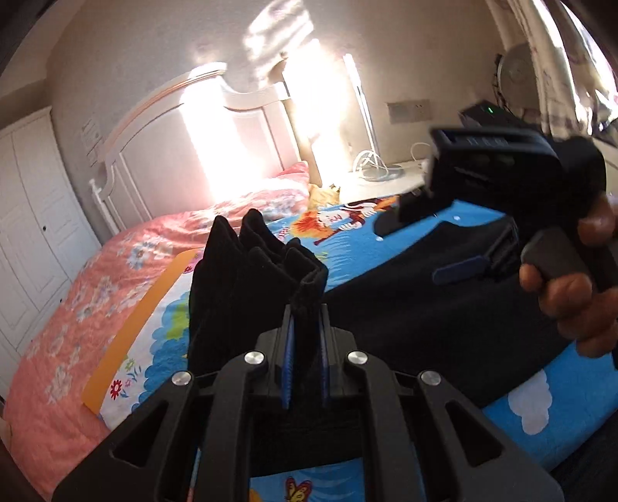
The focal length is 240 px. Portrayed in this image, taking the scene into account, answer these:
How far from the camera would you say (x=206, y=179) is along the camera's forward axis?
988 mm

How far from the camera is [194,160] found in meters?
0.94

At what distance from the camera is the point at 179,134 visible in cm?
87.0

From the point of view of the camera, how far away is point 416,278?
0.30 meters

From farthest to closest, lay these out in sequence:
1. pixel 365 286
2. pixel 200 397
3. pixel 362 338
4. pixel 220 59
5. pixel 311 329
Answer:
pixel 220 59, pixel 365 286, pixel 362 338, pixel 311 329, pixel 200 397

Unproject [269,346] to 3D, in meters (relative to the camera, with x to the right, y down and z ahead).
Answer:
(-0.015, 0.035, 0.086)

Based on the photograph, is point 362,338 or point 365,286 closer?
point 362,338

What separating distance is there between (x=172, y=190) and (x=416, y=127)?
116.6 centimetres

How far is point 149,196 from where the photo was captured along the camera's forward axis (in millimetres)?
1089

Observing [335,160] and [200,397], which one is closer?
[200,397]

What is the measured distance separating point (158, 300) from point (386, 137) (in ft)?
3.12

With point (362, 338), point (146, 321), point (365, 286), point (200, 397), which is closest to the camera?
point (200, 397)

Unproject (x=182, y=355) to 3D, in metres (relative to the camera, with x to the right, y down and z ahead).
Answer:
(-0.218, 0.176, 0.346)

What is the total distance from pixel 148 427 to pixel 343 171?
0.98 meters

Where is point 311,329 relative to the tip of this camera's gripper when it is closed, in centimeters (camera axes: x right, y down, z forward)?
(0.2, 0.5, -1.1)

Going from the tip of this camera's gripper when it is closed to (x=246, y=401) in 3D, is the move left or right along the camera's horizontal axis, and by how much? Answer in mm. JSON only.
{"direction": "left", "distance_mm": 17}

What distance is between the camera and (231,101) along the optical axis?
77.3 centimetres

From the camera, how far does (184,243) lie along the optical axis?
0.80 meters

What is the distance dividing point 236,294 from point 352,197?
2.107ft

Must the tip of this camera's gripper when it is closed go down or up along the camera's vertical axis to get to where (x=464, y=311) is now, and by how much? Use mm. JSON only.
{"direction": "down", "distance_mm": 32}

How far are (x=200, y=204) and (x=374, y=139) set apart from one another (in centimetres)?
84.1

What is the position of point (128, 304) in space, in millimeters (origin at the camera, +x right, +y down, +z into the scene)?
(-545, 154, 560)

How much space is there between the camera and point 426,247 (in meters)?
0.33

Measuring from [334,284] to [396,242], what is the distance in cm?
14.1

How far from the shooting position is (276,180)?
2.723ft

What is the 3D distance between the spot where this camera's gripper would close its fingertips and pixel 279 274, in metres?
0.03

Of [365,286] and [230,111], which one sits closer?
[365,286]
